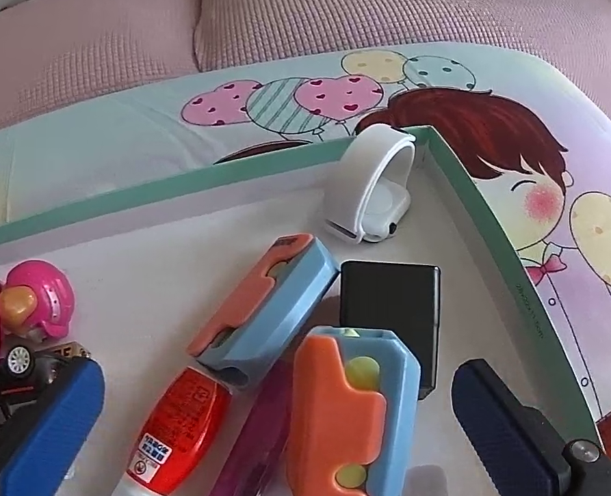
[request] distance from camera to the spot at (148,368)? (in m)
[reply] 0.179 m
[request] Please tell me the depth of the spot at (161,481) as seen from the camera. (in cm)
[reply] 13.4 cm
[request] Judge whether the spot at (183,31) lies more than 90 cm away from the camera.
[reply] No
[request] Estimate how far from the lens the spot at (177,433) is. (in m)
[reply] 0.143 m
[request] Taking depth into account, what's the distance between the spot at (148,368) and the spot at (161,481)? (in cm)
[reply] 5.9 cm
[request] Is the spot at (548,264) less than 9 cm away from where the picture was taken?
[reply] No
